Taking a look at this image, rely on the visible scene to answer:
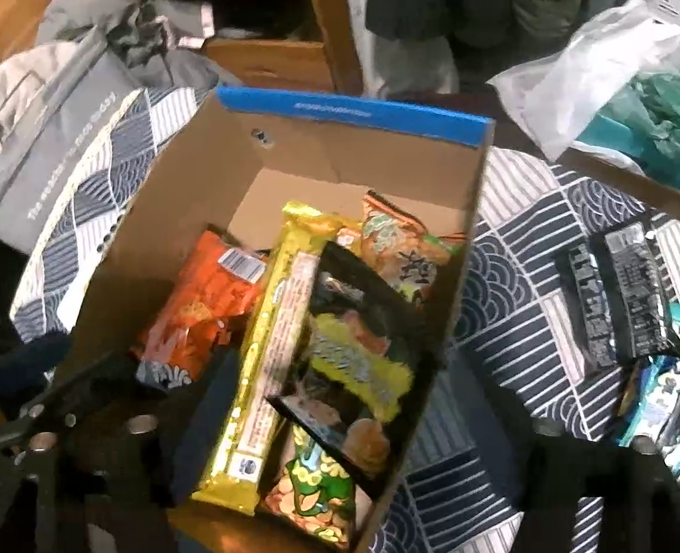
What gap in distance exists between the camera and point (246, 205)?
1.133 feet

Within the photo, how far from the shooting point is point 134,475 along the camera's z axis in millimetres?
63

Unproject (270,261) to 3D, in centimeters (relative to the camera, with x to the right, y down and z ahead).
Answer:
(-4.7, -1.0, 24.7)

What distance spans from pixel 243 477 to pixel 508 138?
24.91 inches

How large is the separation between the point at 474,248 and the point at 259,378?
0.622ft

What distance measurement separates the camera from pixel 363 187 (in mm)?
318

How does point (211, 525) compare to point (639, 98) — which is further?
point (639, 98)

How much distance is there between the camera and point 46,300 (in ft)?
1.184

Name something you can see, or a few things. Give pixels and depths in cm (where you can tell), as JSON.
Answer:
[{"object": "patterned tabletop", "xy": [526, 291], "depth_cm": 24.8}, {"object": "black noodle packet", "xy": [353, 344], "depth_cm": 16.4}, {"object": "cardboard box", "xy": [300, 161], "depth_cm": 31.6}, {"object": "blue-and-white packet", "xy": [662, 392]}, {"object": "orange bag", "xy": [199, 308], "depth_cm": 22.9}, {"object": "long yellow packet", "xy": [263, 350], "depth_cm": 21.9}]

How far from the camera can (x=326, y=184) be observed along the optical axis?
13.01 inches

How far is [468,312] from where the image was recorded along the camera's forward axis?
0.857 feet

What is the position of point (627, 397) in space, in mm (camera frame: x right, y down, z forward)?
(214, 94, 201)

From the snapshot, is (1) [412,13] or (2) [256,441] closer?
(2) [256,441]

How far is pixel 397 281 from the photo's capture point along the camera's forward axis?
0.738ft

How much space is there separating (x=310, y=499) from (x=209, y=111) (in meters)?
0.293

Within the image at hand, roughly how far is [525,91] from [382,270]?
0.319m

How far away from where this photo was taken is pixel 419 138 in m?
0.230
